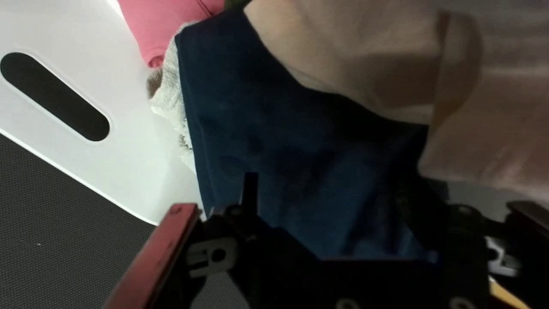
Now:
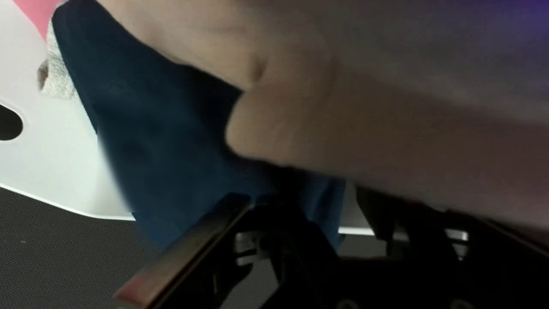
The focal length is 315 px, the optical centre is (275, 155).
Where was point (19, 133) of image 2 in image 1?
[106, 136]
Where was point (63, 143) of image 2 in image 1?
[139, 150]
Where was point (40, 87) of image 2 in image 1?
[149, 96]
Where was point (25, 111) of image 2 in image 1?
[114, 117]
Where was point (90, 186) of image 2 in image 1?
[156, 194]
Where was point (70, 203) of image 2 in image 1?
[136, 208]
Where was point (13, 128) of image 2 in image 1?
[102, 131]
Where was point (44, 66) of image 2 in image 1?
[153, 77]
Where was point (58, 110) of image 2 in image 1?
[141, 119]
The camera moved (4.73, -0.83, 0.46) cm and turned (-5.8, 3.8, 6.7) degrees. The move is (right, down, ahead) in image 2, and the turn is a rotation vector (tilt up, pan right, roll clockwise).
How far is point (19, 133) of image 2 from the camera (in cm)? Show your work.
Match in image 1: (106, 136)
Lens distortion: small
With the camera's turn undone = (106, 136) rotated by (5.8, -3.8, -6.7) degrees = (73, 125)
Parallax in x = 73 − 19 = 54 px
Pixels from centre = 73 − 275 = -202 px
Depth = (focal length × move right − pixels from centre × move ahead) / parallax = (315 × 4.73 − (-202) × 0.46) / 54 = (1489.95 − (-92.92)) / 54 = 1582.87 / 54 = 29.3 cm
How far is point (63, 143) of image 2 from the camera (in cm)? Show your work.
Match in image 1: (139, 150)
Lens distortion: small
With the camera's turn undone = (139, 150) rotated by (5.8, -3.8, -6.7) degrees = (111, 135)
Parallax in x = 111 − 63 = 48 px
Pixels from centre = 111 − 275 = -164 px
Depth = (focal length × move right − pixels from centre × move ahead) / parallax = (315 × 4.73 − (-164) × 0.46) / 48 = (1489.95 − (-75.44)) / 48 = 1565.39 / 48 = 32.6 cm
